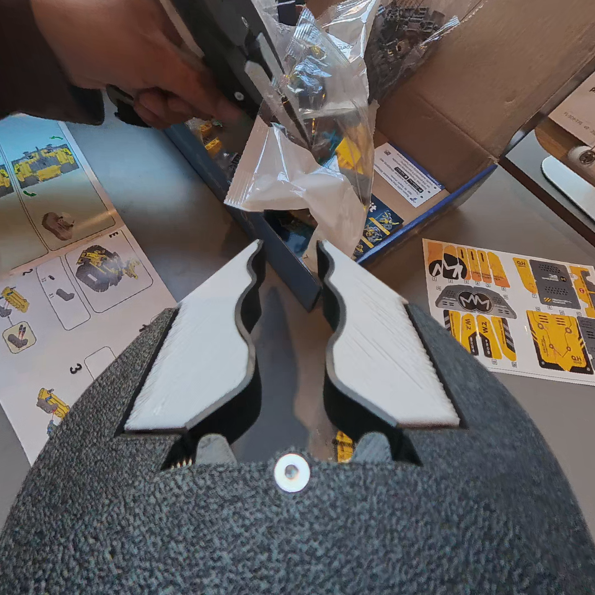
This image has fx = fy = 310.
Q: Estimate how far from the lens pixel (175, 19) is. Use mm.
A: 157 mm
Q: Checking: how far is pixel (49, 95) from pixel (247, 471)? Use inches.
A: 10.9 in
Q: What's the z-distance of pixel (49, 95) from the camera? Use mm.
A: 200 mm
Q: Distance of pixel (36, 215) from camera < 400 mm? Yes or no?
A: yes
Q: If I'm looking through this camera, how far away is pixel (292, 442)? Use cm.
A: 23.1 cm
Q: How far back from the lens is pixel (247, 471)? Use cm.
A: 5.4 cm
